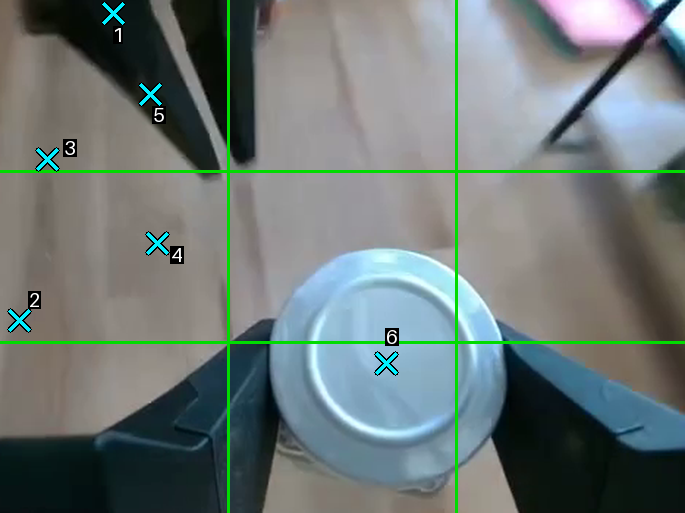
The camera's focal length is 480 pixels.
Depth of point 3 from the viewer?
Roughly 28.0 centimeters from the viewpoint.

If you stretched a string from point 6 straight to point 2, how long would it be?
Around 23.0 centimeters.

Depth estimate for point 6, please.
About 8.2 centimeters.

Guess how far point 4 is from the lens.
Roughly 27.3 centimeters from the viewpoint.

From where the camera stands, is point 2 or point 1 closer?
The nearer one is point 1.

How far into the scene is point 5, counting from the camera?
The depth is 14.9 centimeters.

